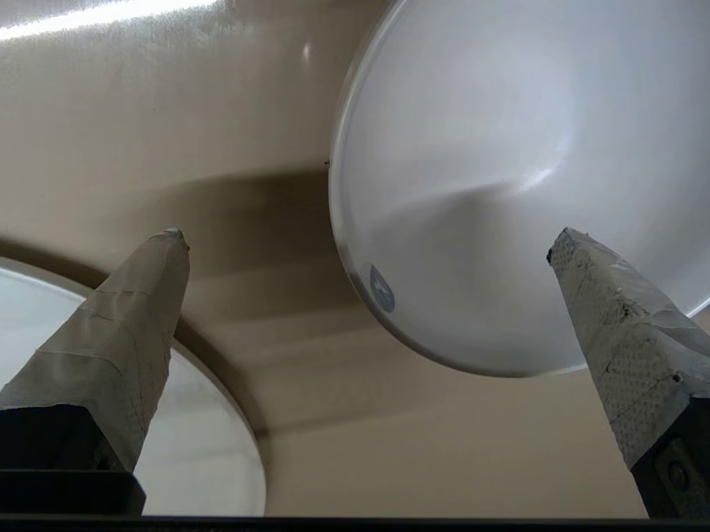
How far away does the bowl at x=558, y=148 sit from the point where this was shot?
Roughly 6 in.
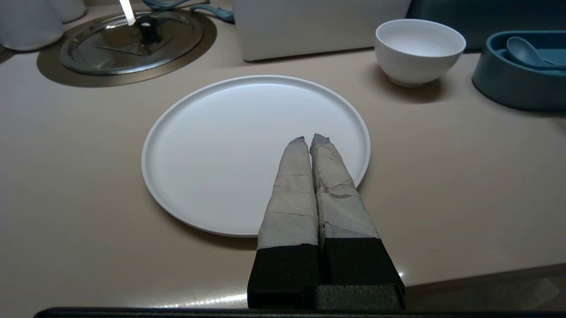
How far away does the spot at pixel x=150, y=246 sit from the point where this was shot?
Roughly 10 in.
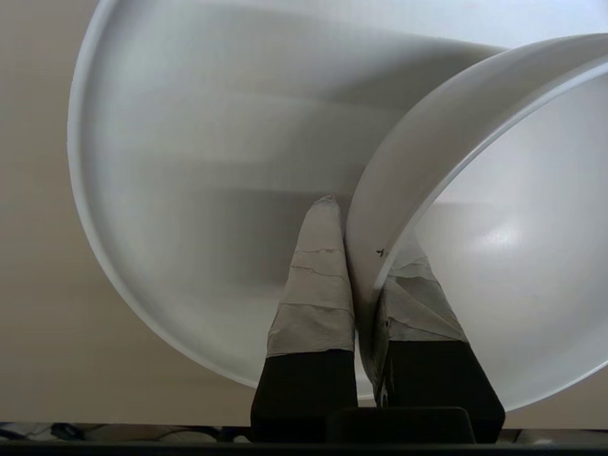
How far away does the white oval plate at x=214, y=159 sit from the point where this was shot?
Roughly 7 in.
